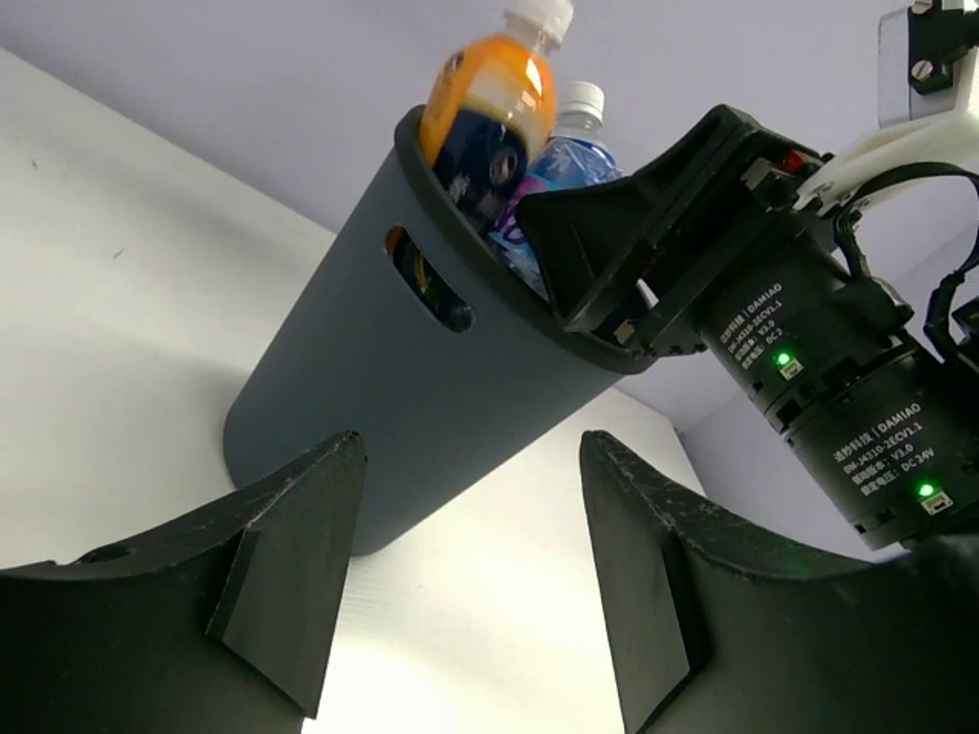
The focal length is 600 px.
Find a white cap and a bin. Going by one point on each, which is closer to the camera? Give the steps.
White cap: pixel (583, 95), depth ≈ 37.8 cm
Bin: pixel (444, 404), depth ≈ 31.9 cm
Depths: 31.9 < 37.8
Closer: bin
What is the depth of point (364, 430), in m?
0.338
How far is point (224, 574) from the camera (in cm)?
7.3
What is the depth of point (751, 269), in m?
0.211
